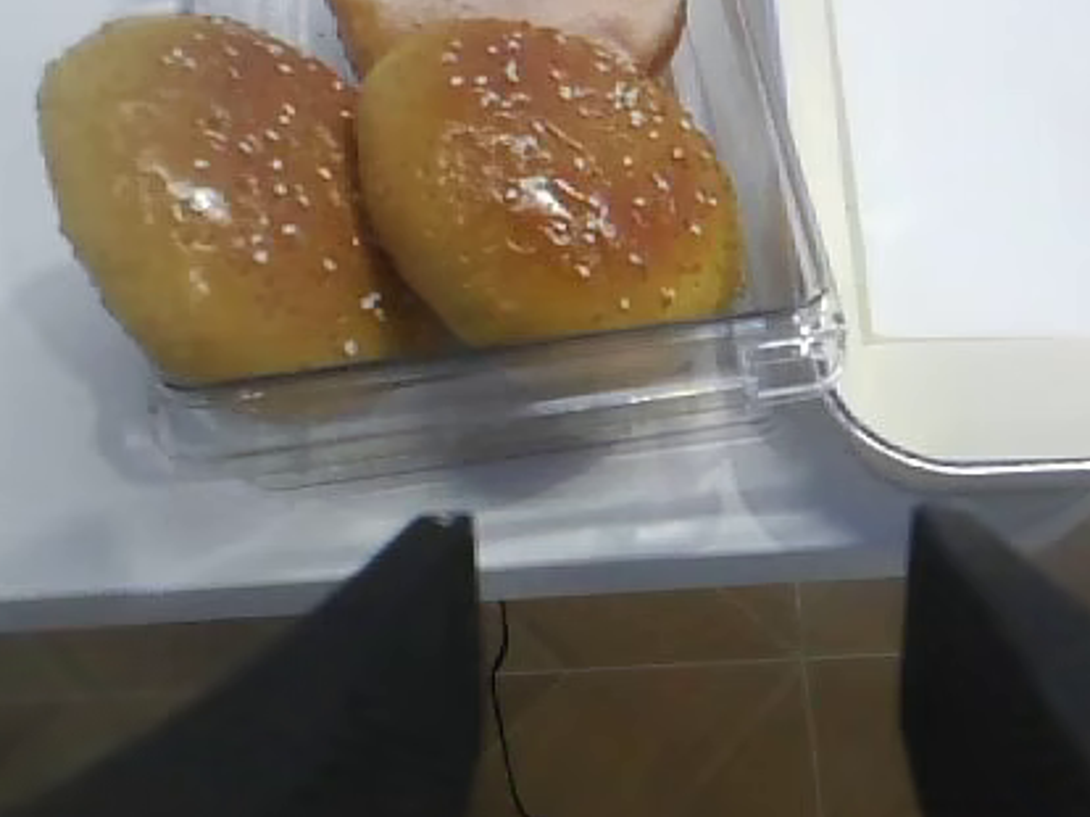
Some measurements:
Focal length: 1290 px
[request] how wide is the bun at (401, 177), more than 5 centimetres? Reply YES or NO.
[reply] YES.
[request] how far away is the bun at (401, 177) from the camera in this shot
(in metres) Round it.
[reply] Approx. 0.25 metres.
